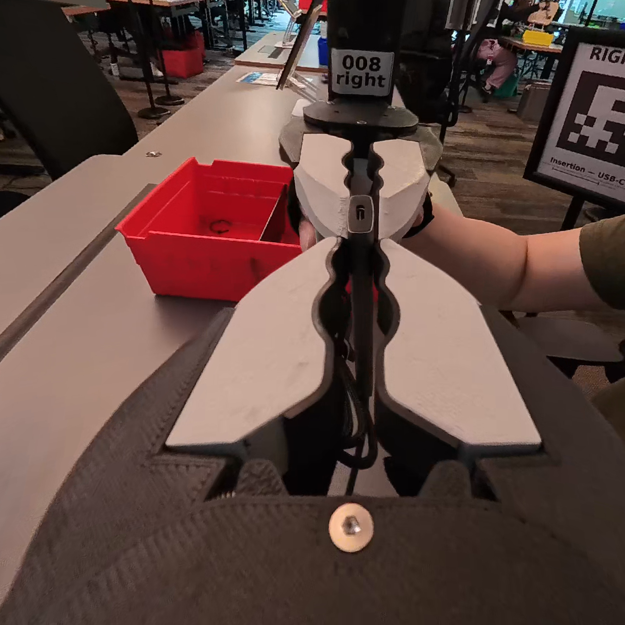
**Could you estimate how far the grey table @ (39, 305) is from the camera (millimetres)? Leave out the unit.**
488

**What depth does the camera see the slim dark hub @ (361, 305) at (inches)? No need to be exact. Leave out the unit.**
5

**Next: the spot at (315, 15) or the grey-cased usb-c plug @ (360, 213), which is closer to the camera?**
grey-cased usb-c plug @ (360, 213)

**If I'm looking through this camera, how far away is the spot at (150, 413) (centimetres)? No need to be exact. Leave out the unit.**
8

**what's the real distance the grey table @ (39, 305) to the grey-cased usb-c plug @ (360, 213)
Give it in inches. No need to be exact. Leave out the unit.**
19

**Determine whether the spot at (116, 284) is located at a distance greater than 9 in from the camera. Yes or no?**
Yes.

